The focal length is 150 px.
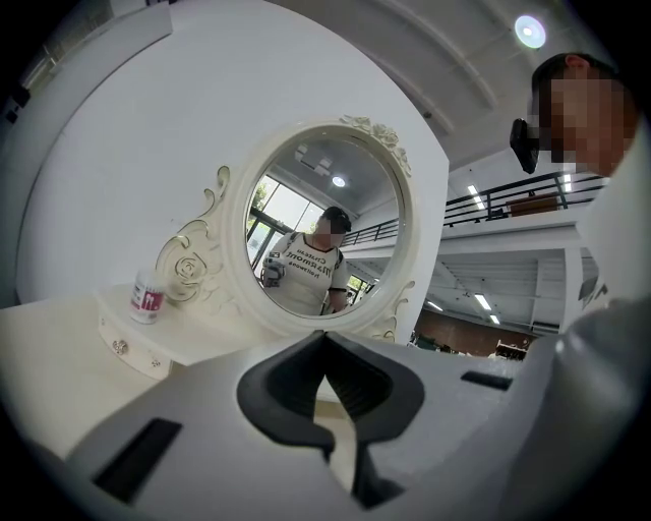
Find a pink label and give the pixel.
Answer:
(149, 294)

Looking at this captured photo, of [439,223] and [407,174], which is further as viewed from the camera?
[439,223]

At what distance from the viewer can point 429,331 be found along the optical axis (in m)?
4.568

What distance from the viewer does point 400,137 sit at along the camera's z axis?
48.4cm

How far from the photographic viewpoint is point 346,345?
0.084m

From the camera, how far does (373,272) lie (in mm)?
449

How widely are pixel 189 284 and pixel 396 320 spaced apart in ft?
1.798

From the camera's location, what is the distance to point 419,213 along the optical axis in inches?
18.94

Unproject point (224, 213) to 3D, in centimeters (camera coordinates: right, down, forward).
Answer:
(-20.5, -9.0, 27.4)

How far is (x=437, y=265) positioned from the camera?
9.967ft

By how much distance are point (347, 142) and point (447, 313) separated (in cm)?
630.9

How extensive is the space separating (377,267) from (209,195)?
0.476m

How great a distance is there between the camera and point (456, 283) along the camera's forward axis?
328.5 cm

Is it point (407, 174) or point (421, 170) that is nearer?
point (407, 174)

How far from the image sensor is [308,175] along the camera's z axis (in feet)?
1.274

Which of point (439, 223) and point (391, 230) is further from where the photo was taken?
point (439, 223)

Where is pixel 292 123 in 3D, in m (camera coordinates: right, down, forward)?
(-0.088, -0.358, 0.329)

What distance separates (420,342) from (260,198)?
6.087m
